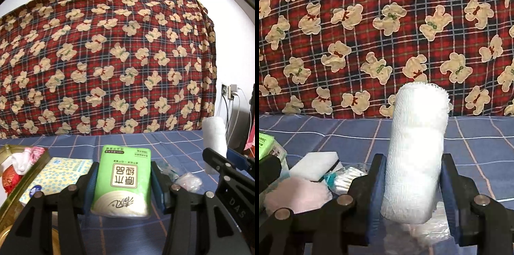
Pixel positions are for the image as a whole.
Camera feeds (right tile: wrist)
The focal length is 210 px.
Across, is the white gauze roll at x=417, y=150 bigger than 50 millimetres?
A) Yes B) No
B
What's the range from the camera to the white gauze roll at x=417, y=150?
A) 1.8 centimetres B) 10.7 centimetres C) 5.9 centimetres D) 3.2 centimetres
B
